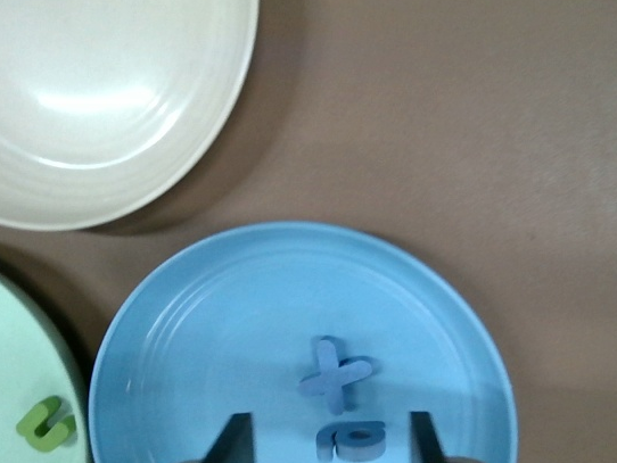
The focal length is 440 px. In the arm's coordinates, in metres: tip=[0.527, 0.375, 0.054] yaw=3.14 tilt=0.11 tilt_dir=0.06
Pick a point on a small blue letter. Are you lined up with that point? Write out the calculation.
Small blue letter: pixel (352, 440)
Spot straight below the gripper: (346, 383)
Gap right in the picture ≈ 0.002 m
Gap up in the picture ≈ -0.027 m
Picture right, in the arm's axes = (cos(yaw), sin(yaw)) = (cos(3.14), sin(3.14)) = (-1.000, 0.002)
Picture up, in the arm's axes = (-sin(yaw), cos(yaw)) = (-0.002, -1.000)
Move = gap right × picture right + gap up × picture up = 0.002 × (-1.000, 0.002) + (-0.027) × (-0.002, -1.000) = (-0.002, 0.027) m
Goal = tip + move = (0.527, 0.375) + (-0.002, 0.027) = (0.525, 0.402) m
Length of the move = √((-0.002)² + 0.027²) = 0.027 m
Lined up (within 0.02 m)? 0.027 ≥ 0.02, so no
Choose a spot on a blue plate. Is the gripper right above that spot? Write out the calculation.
Blue plate: pixel (211, 336)
Spot straight below the gripper: (346, 383)
Gap right in the picture ≈ -0.068 m
Gap up in the picture ≈ 0.021 m
Picture right, in the arm's axes = (cos(yaw), sin(yaw)) = (cos(3.14), sin(3.14)) = (-1.000, 0.002)
Picture up, in the arm's axes = (-sin(yaw), cos(yaw)) = (-0.002, -1.000)
Move = gap right × picture right + gap up × picture up = -0.068 × (-1.000, 0.002) + 0.021 × (-0.002, -1.000) = (0.068, -0.021) m
Goal = tip + move = (0.527, 0.375) + (0.068, -0.021) = (0.595, 0.354) m
Length of the move = √(0.068² + (-0.021)²) = 0.071 m
Lined up (within 0.02 m)? 0.071 ≥ 0.02, so no
